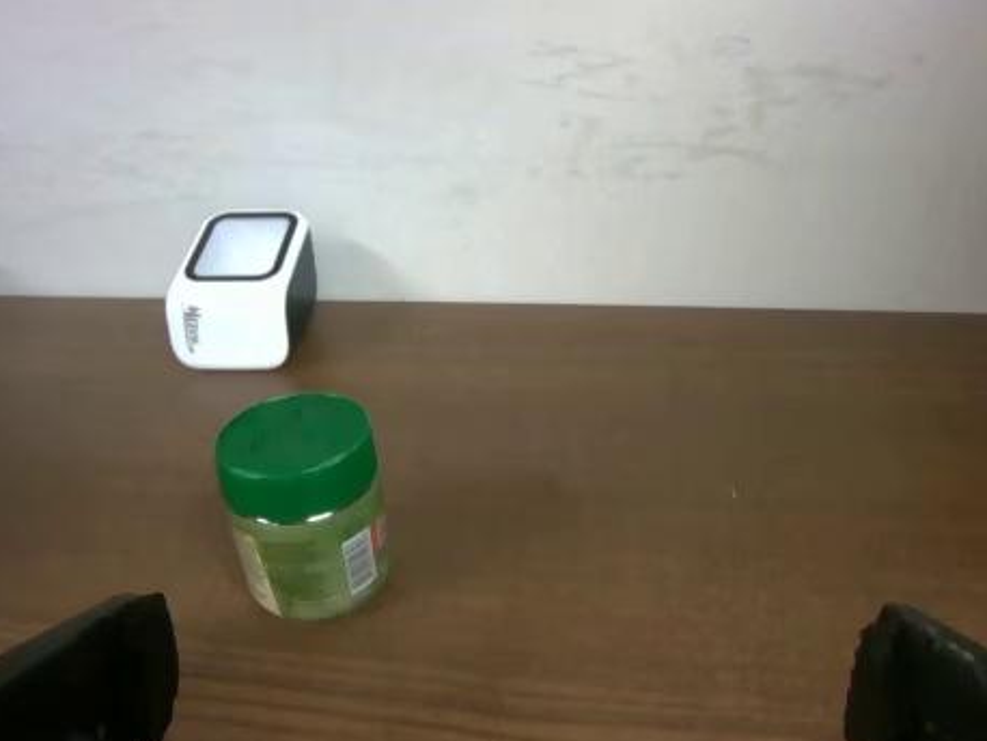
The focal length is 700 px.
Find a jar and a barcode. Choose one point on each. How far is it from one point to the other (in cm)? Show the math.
Jar: at (296, 446), depth ≈ 29.0 cm
Barcode: at (363, 571), depth ≈ 31.2 cm
Offset across the image ≈ 6.2 cm
Depth offset = 31.2 − 29.0 = 2.2 cm
Straight-line distance = √(offset across the image² + depth offset²) = √(6.2² + 2.2²) = 6.6 cm
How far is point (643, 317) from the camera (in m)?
0.60
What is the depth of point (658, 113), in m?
0.54
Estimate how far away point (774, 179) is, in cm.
55.8
